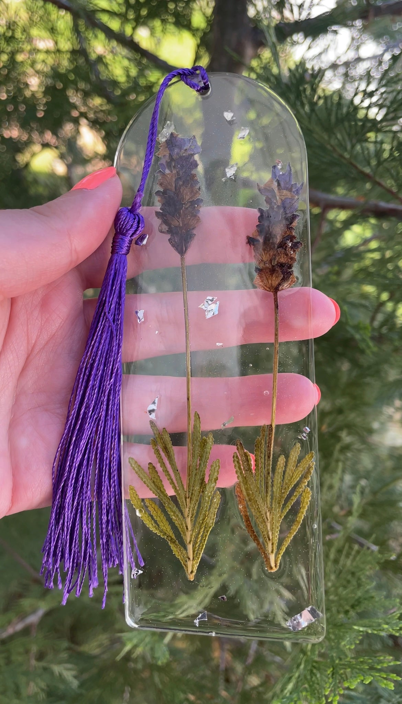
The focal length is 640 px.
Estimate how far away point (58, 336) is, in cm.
18.4
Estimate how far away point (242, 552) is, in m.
0.154
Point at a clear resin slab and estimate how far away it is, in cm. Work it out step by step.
Pixel: (221, 373)
Opposite edges: (217, 73), (225, 635)
Apparent size = √((225 - 217)² + (635 - 73)²) = 562 px
Actual size ≈ 13.8 cm
Distance from the camera = focal length × actual size / apparent size = 640 × 13.8 / 562 = 15.7 cm
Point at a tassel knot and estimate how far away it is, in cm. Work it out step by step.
Pixel: (126, 230)
Opposite edges: (118, 253), (132, 211)
Apparent size = √((132 - 118)² + (253 - 211)²) = 44 px
Actual size ≈ 1.1 cm
Distance from the camera = focal length × actual size / apparent size = 640 × 1.1 / 44 = 16.0 cm
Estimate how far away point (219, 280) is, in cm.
15.8
